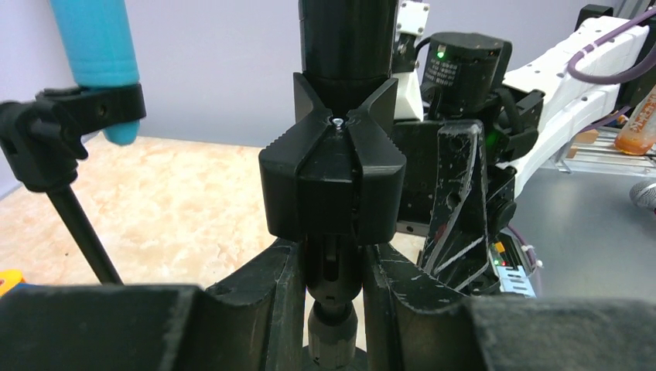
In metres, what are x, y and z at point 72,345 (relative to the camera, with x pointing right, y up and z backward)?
(-0.024, -0.015, -0.030)

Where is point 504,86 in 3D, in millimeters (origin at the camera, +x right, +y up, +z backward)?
(179, 104, -347)

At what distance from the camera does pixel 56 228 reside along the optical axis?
19.84 inches

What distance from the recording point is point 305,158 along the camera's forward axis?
0.09 m

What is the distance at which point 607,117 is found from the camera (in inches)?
17.35

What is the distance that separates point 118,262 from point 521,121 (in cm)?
52.3

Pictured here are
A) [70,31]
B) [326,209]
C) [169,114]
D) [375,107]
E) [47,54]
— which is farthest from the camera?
[169,114]

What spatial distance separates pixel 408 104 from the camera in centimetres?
22.5

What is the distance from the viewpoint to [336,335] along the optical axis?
130 mm

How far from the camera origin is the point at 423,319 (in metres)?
0.04

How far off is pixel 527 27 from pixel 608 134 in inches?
16.38

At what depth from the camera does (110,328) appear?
3.1cm

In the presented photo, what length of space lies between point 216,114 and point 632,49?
723mm

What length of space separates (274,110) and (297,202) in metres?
0.69

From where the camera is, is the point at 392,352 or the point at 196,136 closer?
the point at 392,352

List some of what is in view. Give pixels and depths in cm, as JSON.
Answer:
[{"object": "black clip", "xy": [333, 192], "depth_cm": 8.4}, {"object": "stand", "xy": [333, 332], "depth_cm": 13.0}]

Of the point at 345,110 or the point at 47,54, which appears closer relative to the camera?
the point at 345,110

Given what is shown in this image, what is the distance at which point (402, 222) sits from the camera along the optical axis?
0.28 meters
